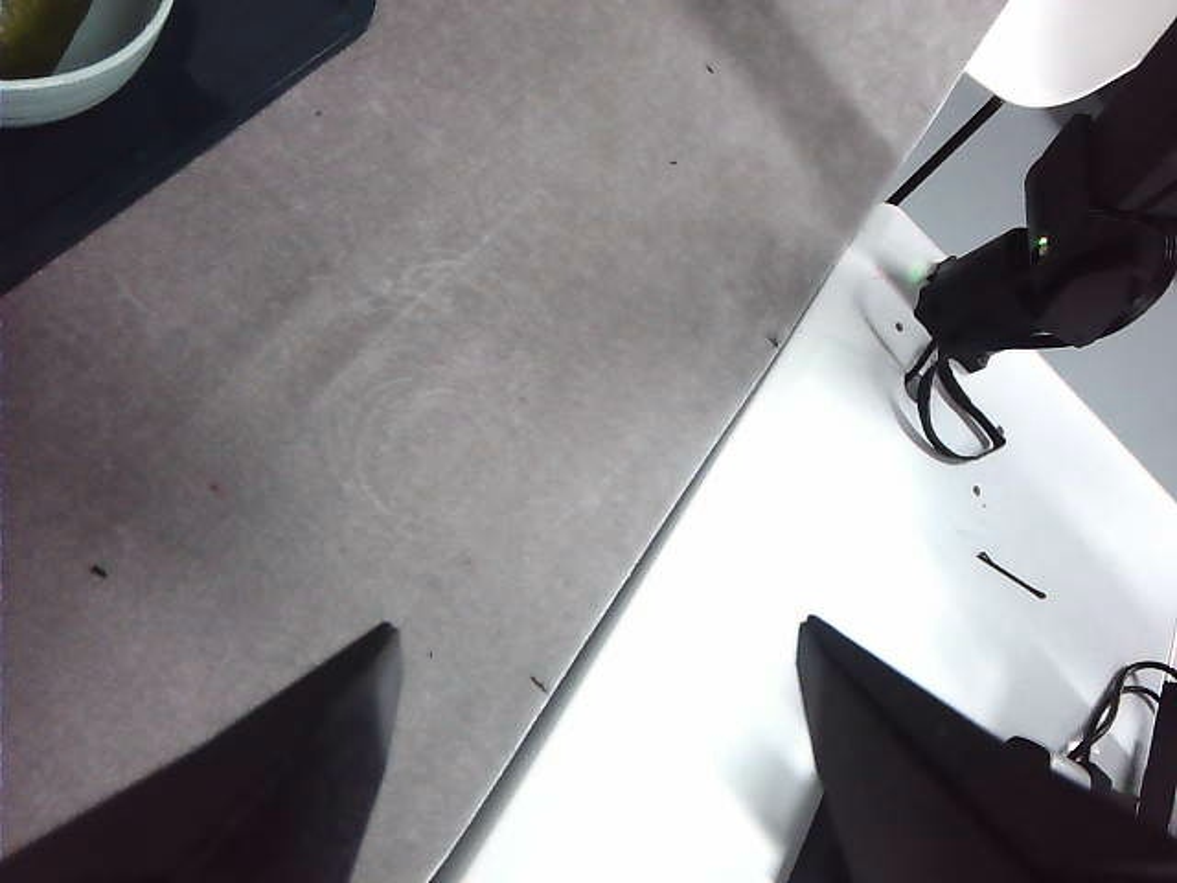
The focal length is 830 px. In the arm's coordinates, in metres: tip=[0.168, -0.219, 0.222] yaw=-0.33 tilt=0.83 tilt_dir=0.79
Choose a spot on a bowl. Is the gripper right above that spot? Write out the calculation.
Bowl: pixel (63, 100)
Going straight down, the gripper lands at: (355, 715)
Offset right in the picture ~ -0.119 m
Offset up in the picture ~ 0.179 m
Picture right, in the arm's axes = (cos(yaw), sin(yaw)) = (cos(-0.33), sin(-0.33)) = (0.946, -0.324)
Picture up, in the arm's axes = (-sin(yaw), cos(yaw)) = (0.324, 0.946)
Move = offset right * picture right + offset up * picture up = -0.119 * (0.946, -0.324) + 0.179 * (0.324, 0.946) = (-0.055, 0.208) m
Goal = tip + move = (0.168, -0.219) + (-0.055, 0.208) = (0.113, -0.011) m
Length of the move = sqrt((-0.055)**2 + 0.208**2) = 0.215 m
Lined up (within 0.02 m)? 0.215 >= 0.02, so no
